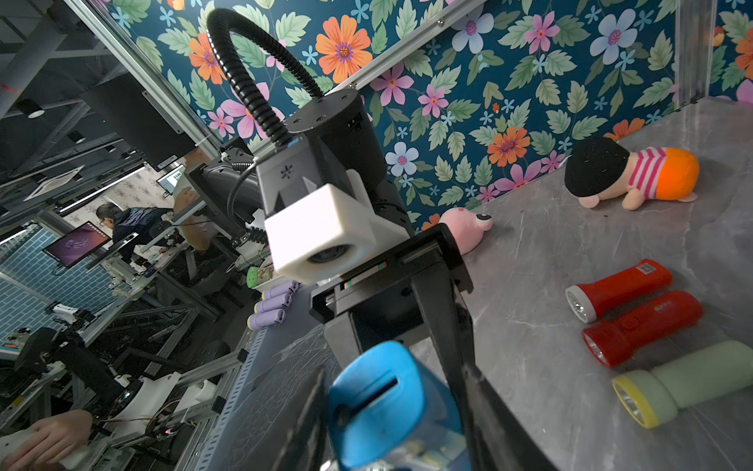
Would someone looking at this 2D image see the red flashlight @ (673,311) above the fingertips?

yes

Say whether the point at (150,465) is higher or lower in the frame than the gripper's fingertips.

lower

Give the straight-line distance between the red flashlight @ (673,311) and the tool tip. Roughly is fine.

~39 cm

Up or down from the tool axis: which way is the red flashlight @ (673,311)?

down

